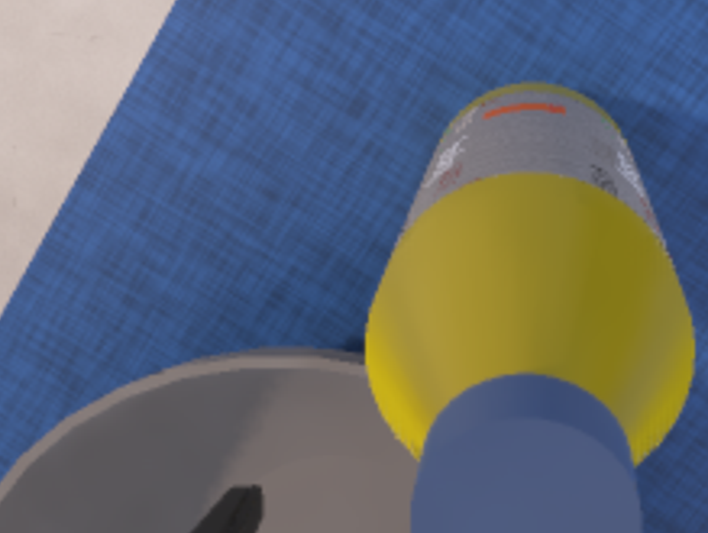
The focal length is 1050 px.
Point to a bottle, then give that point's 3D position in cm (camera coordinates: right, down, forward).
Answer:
[528,318], at (2.6, 0.8, 15.6)

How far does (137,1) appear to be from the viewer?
0.300 meters

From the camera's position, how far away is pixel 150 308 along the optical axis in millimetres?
330

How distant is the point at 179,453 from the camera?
33.0cm

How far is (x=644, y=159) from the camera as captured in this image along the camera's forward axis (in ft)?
0.948

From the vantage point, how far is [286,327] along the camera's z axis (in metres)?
0.325
